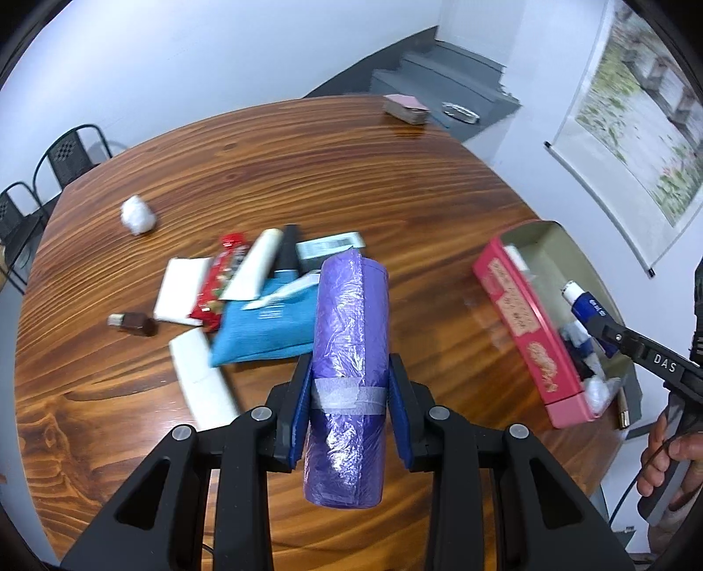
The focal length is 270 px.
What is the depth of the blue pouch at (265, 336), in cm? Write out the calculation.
Physical span ≈ 4.3 cm
Opposite edges: (260, 307), (270, 359)
Span in the image = √((270 - 260)² + (359 - 307)²) = 53 px
Depth = focal length · physical span / span in the image = 270 · 4.3 / 53 = 21.9 cm
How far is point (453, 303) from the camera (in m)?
0.284
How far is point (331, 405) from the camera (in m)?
0.092
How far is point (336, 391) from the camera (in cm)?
9.4
